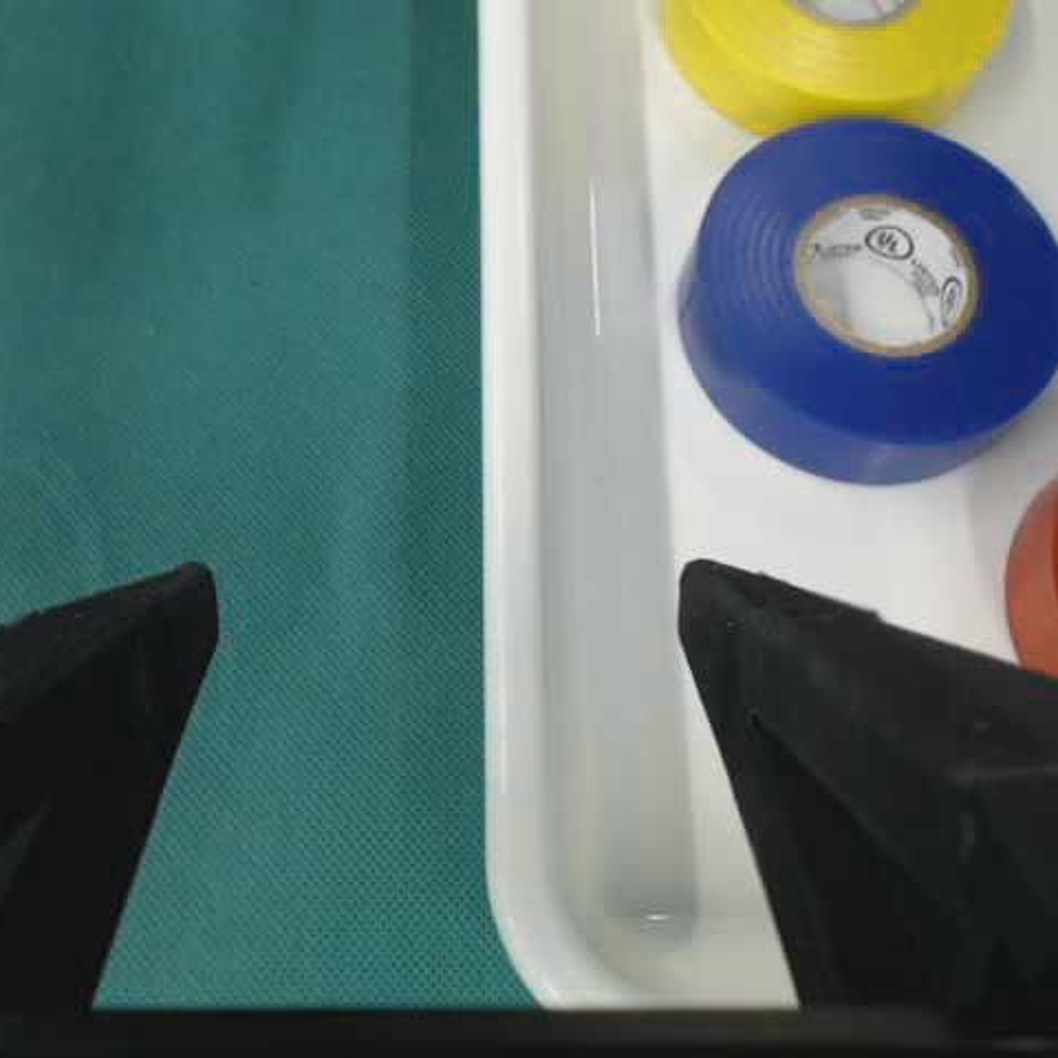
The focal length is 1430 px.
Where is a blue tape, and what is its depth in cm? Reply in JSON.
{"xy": [847, 413], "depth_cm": 26.7}
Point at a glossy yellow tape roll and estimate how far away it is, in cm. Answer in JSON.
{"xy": [774, 65], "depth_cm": 29.8}
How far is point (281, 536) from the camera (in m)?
0.272
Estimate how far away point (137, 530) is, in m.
0.270
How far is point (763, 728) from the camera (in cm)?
13.1
